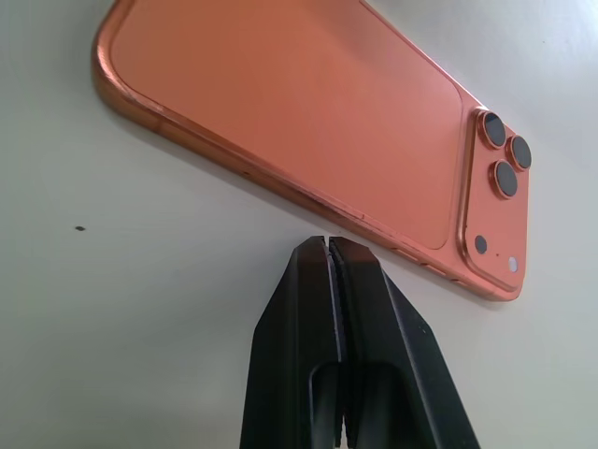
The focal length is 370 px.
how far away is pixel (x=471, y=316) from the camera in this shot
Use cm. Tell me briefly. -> In this image, the depth of pixel (x=471, y=316) is roughly 13.8 cm.
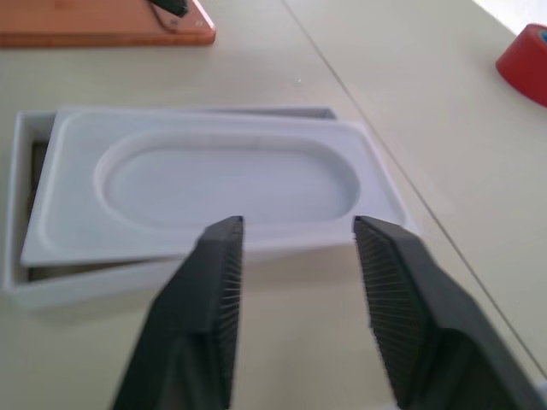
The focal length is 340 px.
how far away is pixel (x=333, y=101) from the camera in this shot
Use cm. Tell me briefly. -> In this image, the depth of pixel (x=333, y=101) is roughly 28.9 cm.
